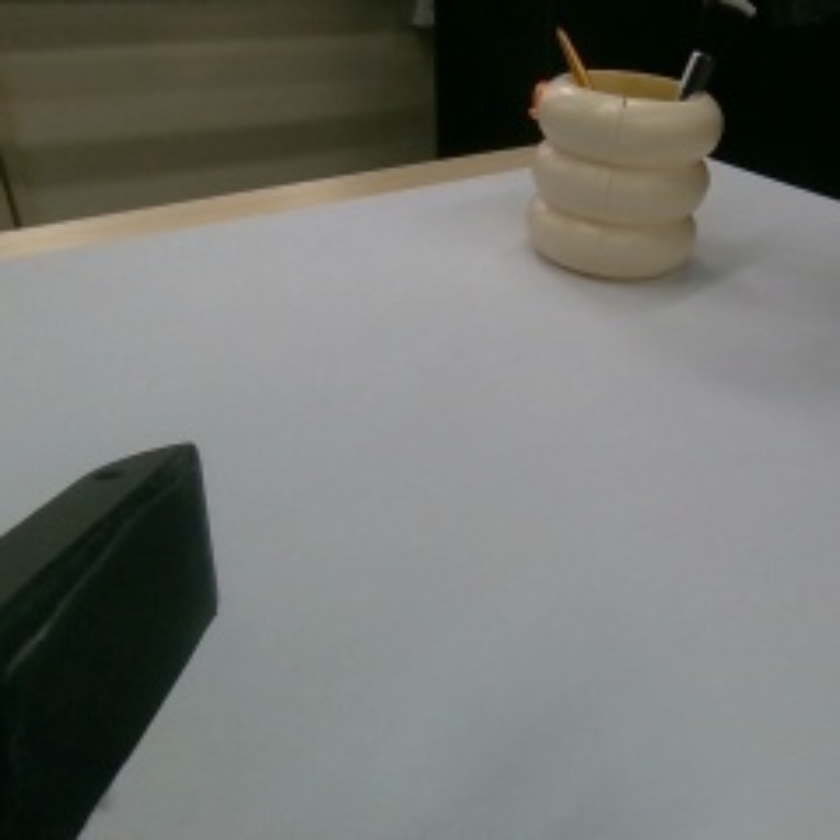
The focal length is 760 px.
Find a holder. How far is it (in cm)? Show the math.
Pixel: (624, 173)
Edge pixels: (533, 156), (704, 193)
Size in the image = √((704 - 533)² + (193 - 156)²) = 175 px
True size ≈ 9.8 cm
Depth = focal length · true size / size in the image = 760 · 9.8 / 175 = 42.6 cm
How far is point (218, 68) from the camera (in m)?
1.523
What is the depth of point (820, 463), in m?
0.306
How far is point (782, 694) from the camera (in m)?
0.211
